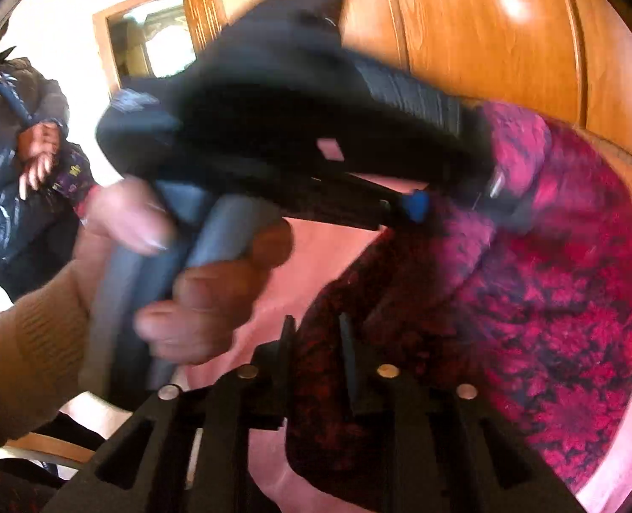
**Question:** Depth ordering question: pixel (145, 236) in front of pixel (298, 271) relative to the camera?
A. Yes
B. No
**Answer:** A

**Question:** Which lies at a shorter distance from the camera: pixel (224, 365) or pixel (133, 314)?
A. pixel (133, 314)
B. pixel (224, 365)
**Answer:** A

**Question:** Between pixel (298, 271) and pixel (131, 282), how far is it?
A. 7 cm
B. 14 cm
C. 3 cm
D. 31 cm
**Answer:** D

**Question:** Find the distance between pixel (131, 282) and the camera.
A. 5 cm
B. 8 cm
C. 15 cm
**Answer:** B

